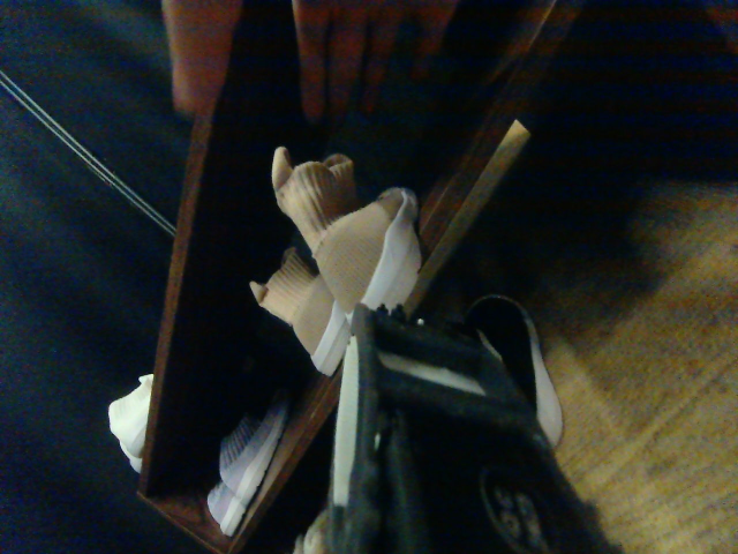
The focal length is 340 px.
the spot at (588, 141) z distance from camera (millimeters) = 256
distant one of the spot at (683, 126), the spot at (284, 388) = spot at (284, 388)
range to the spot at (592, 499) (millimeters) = 139
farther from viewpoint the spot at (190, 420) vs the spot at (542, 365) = spot at (190, 420)
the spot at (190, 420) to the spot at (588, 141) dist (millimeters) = 427
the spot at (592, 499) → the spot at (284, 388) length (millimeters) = 294
